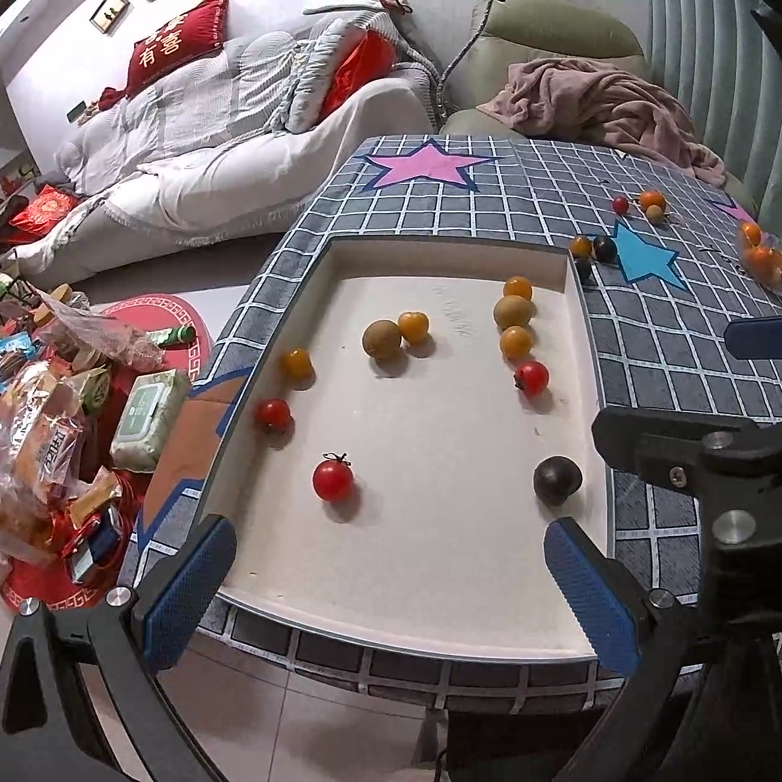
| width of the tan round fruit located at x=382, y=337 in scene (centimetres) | 2.6 |
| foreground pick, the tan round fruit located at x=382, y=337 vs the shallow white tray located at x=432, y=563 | shallow white tray |
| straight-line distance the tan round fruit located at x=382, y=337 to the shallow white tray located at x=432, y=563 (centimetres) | 14.4 |
